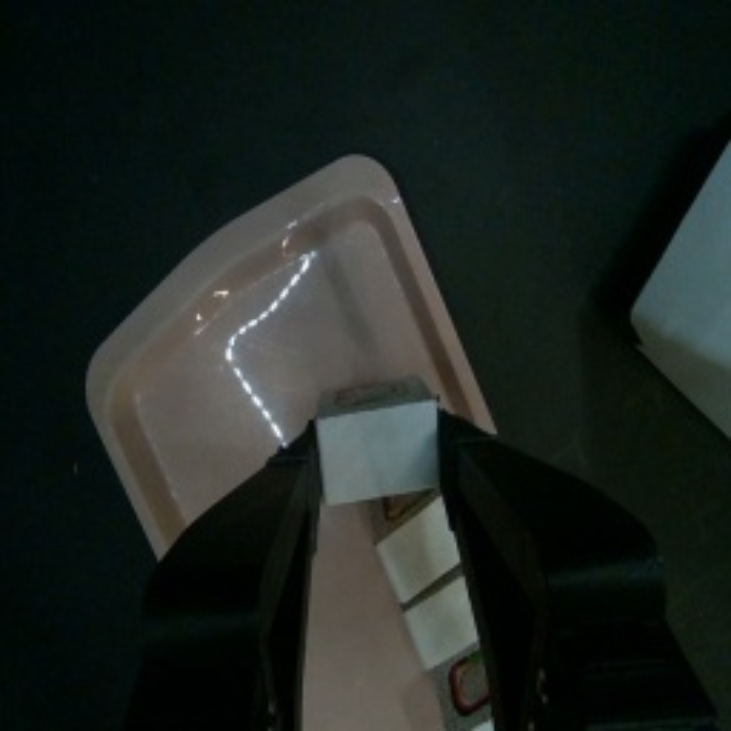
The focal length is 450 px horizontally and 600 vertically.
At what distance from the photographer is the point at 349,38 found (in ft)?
0.551

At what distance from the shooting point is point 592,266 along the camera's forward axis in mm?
176

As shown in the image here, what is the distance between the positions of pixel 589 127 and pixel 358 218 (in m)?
0.093

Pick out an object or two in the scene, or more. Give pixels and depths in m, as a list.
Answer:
- tray [201, 344]: 0.177 m

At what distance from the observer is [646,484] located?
18.6 cm

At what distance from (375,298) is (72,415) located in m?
0.133

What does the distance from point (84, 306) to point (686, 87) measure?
0.804 ft

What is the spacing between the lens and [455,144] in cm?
17.2

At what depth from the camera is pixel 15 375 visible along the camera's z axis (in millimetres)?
186

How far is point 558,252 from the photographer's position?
17.6 cm

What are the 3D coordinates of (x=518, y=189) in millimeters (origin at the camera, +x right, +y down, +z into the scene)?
(59, -52, 173)

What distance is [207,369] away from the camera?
0.583 feet

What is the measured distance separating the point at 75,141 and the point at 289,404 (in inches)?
4.51

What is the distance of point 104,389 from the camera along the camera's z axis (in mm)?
171

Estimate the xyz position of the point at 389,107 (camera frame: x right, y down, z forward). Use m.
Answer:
(0.009, -0.075, 0.171)
